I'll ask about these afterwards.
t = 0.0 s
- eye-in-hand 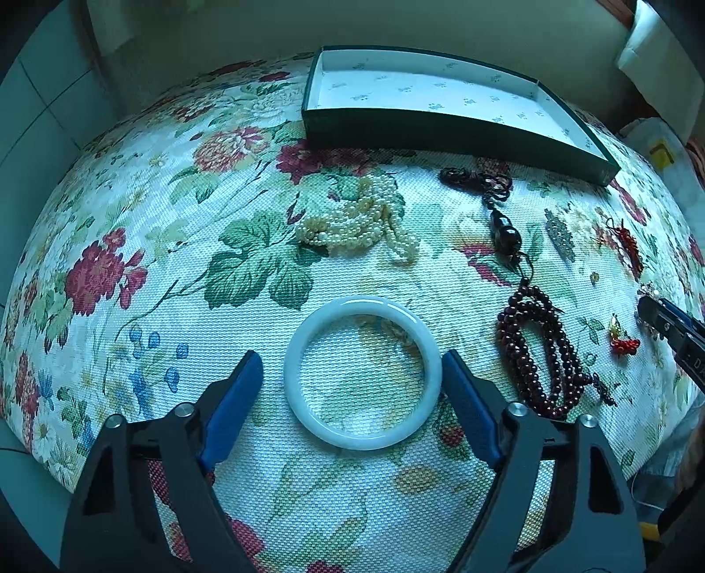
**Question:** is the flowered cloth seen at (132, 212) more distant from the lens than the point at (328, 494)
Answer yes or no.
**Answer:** Yes.

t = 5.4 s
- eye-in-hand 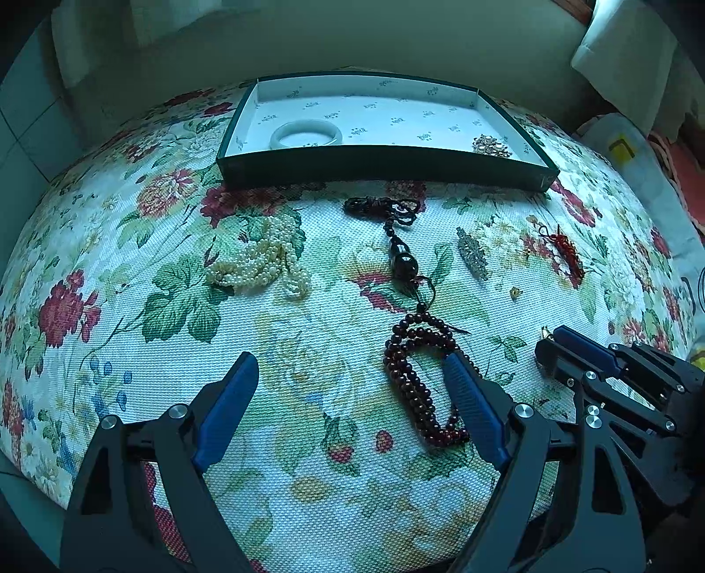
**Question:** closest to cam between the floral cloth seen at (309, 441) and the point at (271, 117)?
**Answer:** Between the floral cloth seen at (309, 441) and the point at (271, 117), the one more in the foreground is the floral cloth seen at (309, 441).

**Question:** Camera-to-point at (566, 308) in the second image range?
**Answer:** The estimated depth of the point at (566, 308) in the second image from the camera is 16.7 cm.

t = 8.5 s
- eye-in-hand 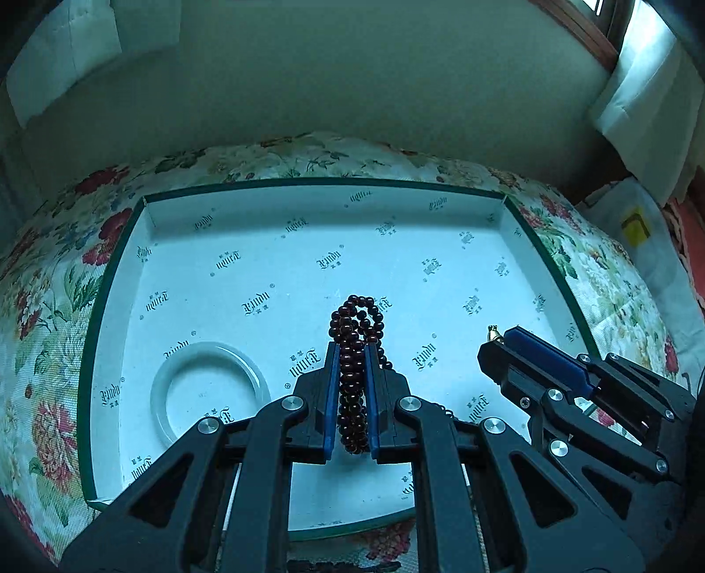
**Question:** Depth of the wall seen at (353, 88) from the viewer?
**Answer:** From the lens, the wall seen at (353, 88) is about 32.3 cm away.

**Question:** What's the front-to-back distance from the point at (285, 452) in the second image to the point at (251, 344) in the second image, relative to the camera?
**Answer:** The depth of the point at (251, 344) in the second image minus the depth of the point at (285, 452) in the second image comes out to 2.7 cm.

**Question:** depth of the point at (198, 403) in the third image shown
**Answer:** The estimated depth of the point at (198, 403) in the third image shown from the camera is 11.9 cm.

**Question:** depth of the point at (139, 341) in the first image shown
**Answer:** The point at (139, 341) in the first image shown lies at roughly 12.1 cm from the camera.

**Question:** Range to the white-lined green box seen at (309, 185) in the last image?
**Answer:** From the lens, the white-lined green box seen at (309, 185) in the last image is about 19.2 cm away.

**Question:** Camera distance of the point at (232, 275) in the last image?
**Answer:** The camera depth at the point at (232, 275) in the last image is 17.0 cm.

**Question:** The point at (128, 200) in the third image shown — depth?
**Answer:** The range from the camera to the point at (128, 200) in the third image shown is 22.5 cm.

